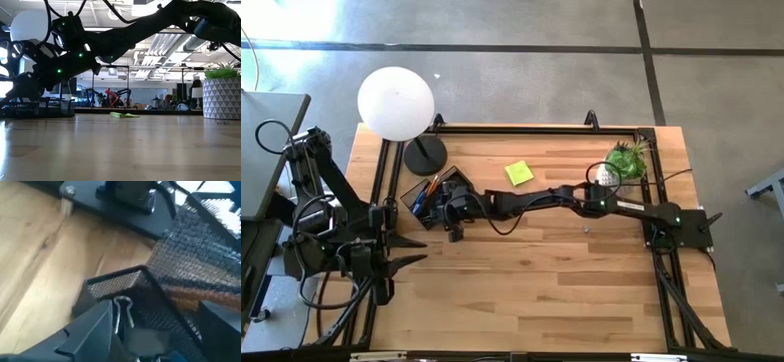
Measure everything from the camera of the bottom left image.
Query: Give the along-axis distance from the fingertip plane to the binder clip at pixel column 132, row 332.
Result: 2.0 centimeters
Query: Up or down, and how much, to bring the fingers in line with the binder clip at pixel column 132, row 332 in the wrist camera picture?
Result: 2.8 centimeters down
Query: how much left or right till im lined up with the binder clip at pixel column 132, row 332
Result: 1.3 centimeters to the left
